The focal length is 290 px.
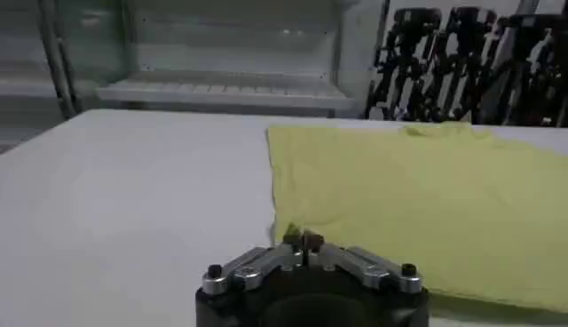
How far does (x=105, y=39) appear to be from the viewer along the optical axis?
3.495 feet

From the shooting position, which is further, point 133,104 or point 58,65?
point 133,104

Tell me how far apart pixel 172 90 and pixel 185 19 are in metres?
0.41

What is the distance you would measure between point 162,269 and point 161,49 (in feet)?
4.19

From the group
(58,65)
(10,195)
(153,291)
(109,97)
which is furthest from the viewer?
(109,97)

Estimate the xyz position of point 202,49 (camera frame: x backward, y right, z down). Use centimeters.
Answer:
(-129.2, -36.3, -52.1)

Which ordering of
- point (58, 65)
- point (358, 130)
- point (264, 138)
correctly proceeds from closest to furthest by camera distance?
point (264, 138) → point (358, 130) → point (58, 65)

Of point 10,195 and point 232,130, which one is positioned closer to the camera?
point 10,195

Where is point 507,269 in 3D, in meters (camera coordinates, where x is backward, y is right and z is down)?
(-0.259, 0.199, 0.091)

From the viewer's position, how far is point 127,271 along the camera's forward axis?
23.3cm

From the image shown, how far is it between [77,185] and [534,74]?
66.12 inches

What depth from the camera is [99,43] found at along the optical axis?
3.382 feet

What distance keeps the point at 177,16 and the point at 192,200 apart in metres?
1.18

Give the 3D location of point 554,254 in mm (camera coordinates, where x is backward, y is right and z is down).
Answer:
(-283, 262, 85)

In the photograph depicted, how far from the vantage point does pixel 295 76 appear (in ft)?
4.48

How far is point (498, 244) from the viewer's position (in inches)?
11.45

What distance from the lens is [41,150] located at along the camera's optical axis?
0.42m

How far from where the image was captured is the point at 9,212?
0.29 meters

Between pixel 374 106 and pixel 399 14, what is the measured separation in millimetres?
392

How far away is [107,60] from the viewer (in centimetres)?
109.1

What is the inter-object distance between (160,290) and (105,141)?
0.33m

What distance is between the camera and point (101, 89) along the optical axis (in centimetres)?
99.7

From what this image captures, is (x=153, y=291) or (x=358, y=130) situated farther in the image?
(x=358, y=130)
